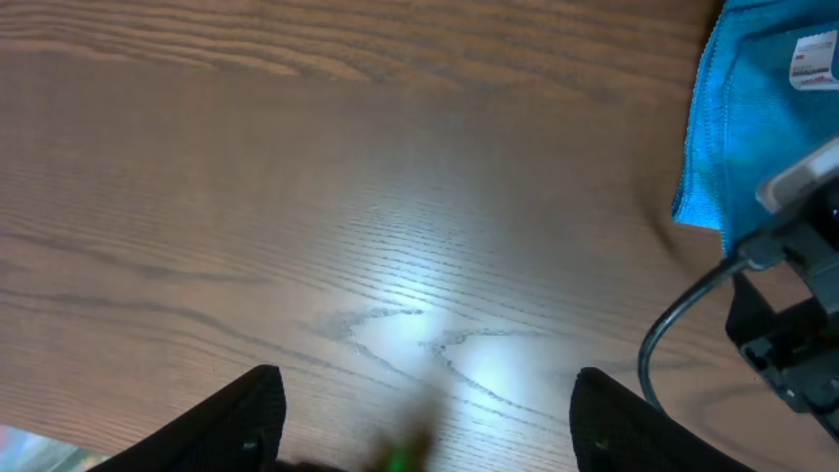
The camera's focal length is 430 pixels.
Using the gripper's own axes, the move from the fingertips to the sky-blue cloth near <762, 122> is 211 mm to the right, 21 mm up and 196 mm forward.
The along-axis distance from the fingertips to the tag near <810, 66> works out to 198 mm.
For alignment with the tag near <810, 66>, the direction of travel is right.
